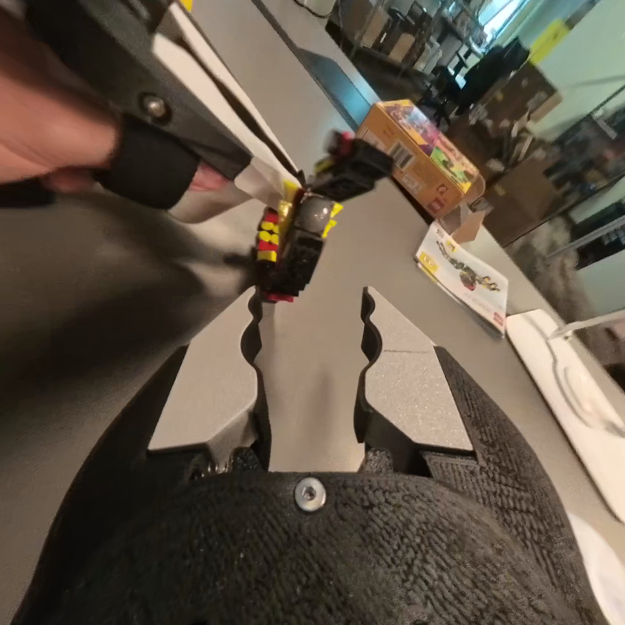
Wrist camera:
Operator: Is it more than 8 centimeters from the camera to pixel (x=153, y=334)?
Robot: yes
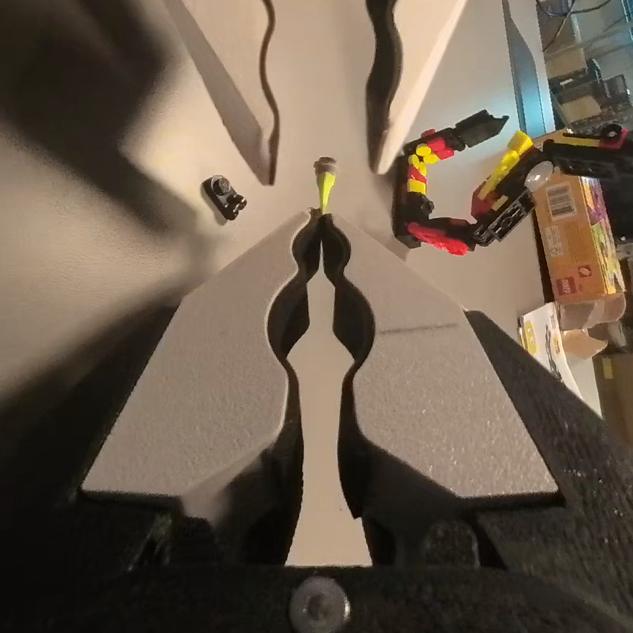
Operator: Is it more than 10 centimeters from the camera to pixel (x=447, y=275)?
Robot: yes
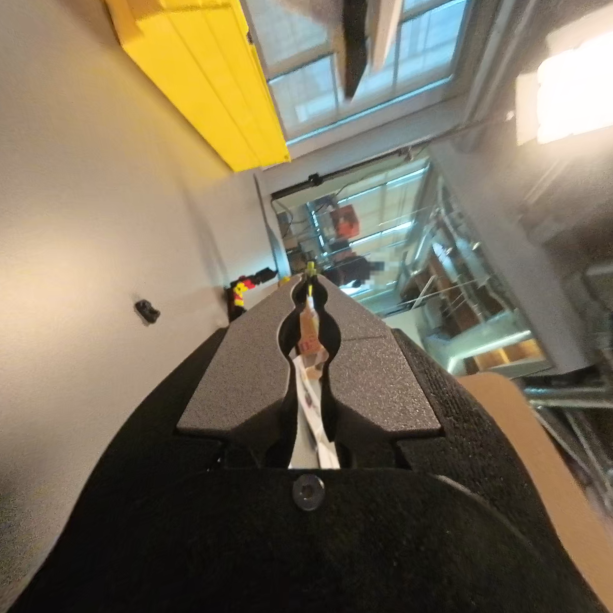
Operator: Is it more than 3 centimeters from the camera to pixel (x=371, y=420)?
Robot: yes
